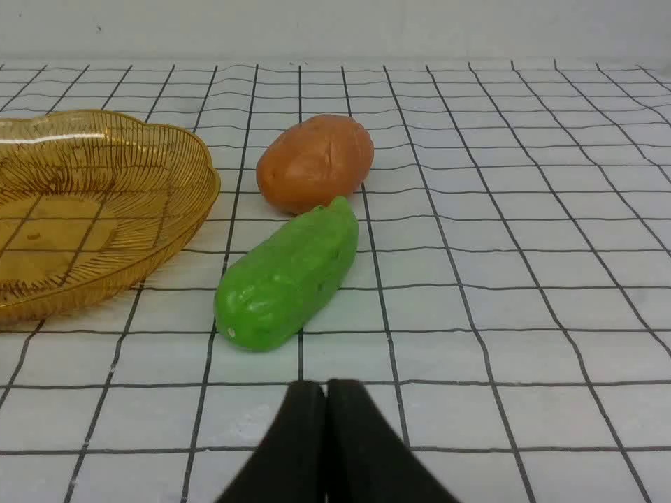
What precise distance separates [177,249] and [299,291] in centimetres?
8.8

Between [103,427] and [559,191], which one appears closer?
[103,427]

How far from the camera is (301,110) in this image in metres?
0.625

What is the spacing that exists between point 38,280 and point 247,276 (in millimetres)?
149

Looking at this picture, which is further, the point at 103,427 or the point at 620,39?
the point at 620,39

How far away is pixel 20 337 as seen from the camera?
337mm

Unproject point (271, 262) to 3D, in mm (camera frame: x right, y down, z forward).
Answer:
(-33, 6, 328)

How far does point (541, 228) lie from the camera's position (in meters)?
0.451

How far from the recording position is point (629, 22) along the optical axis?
0.739 meters

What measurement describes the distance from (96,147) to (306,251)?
23.8 centimetres

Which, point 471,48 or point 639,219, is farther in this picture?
point 471,48

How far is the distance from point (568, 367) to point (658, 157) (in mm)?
297

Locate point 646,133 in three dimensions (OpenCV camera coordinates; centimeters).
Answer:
(28.1, -10.6, 59.2)

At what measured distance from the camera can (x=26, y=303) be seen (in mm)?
312

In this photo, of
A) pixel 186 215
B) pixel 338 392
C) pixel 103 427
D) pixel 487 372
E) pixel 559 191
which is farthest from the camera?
pixel 559 191

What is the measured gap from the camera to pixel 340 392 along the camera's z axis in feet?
0.360

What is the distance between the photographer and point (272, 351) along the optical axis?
336mm

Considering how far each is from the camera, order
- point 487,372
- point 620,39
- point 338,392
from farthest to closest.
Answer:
point 620,39
point 487,372
point 338,392

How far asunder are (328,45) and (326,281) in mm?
474

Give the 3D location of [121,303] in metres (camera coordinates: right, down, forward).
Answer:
(-0.125, 0.030, 0.365)

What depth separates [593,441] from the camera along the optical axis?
296mm

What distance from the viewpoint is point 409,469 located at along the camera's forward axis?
8.4cm

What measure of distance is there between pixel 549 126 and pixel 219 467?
1.510 ft
